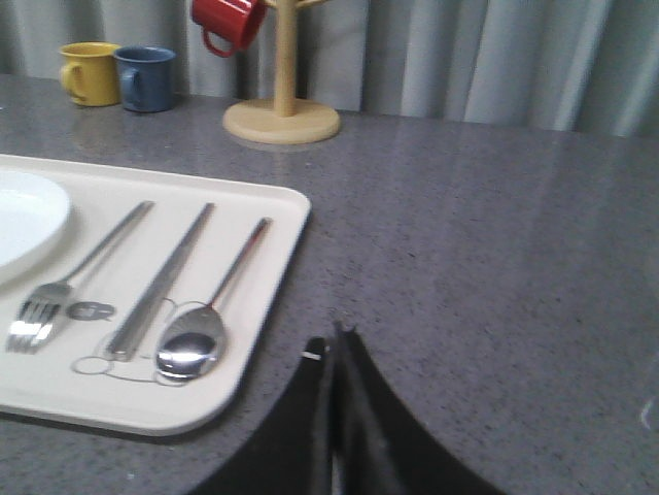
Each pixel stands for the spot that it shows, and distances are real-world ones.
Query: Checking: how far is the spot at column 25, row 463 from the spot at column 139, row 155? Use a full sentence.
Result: Measured in 3D, the distance from the spot at column 25, row 463 to the spot at column 139, row 155 is 36.5 centimeters.
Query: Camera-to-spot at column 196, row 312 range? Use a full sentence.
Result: The scene depth at the spot at column 196, row 312 is 31.1 centimeters.
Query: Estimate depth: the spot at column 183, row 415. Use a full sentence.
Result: Relative to the camera, the spot at column 183, row 415 sits at a depth of 26.3 centimeters.
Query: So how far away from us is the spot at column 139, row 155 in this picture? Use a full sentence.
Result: The spot at column 139, row 155 has a depth from the camera of 54.2 centimeters.
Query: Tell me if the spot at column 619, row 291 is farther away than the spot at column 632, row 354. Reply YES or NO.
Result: YES.
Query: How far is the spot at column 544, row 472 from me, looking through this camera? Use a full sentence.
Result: From the lens, the spot at column 544, row 472 is about 24.7 centimeters away.
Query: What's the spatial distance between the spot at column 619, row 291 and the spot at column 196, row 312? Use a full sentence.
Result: The distance separating the spot at column 619, row 291 and the spot at column 196, row 312 is roughly 30.3 centimeters.
